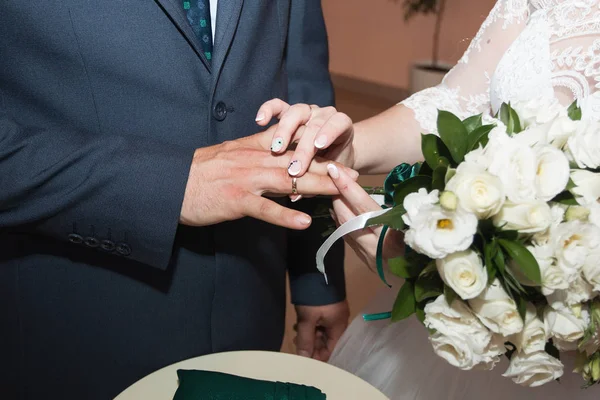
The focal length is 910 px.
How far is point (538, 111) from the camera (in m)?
0.924
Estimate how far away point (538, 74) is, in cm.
115.6
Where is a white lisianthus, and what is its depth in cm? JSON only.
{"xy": [436, 227], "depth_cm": 84.2}
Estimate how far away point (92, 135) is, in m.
1.049
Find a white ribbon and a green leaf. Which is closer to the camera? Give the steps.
White ribbon: at (344, 232), depth: about 100.5 cm
Green leaf: at (453, 134), depth: about 90.5 cm
Depths: 90.5 < 100.5
Closer: green leaf
